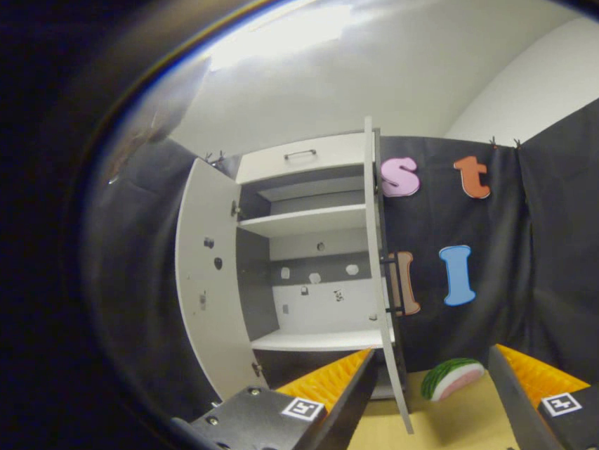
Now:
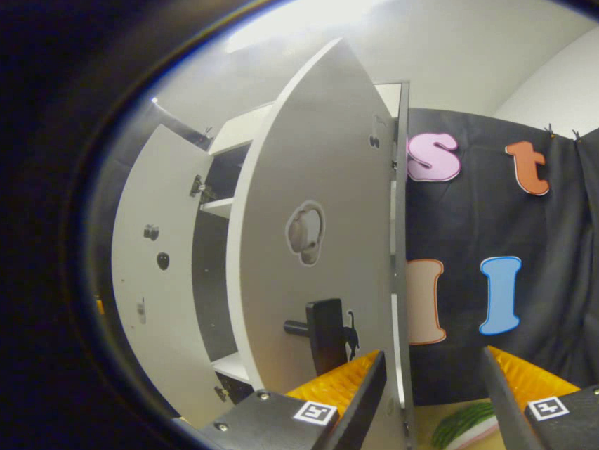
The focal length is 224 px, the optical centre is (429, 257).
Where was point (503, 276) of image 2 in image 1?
[457, 261]
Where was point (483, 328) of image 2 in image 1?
[447, 300]
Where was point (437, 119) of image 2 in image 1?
[401, 146]
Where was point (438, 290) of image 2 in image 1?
[410, 273]
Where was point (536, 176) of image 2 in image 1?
[479, 183]
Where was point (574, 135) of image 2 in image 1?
[515, 143]
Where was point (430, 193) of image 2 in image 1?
[398, 203]
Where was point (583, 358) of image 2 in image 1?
[539, 324]
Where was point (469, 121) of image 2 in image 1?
[426, 145]
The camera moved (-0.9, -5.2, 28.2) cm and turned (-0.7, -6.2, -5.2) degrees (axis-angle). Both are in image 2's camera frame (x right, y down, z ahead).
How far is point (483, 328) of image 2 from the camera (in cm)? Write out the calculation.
In image 1: (447, 300)
Lens distortion: too large to triangulate
Estimated depth: about 70.9 cm
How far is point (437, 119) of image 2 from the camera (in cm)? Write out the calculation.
In image 1: (401, 146)
Lens distortion: too large to triangulate
Estimated depth: about 73.8 cm
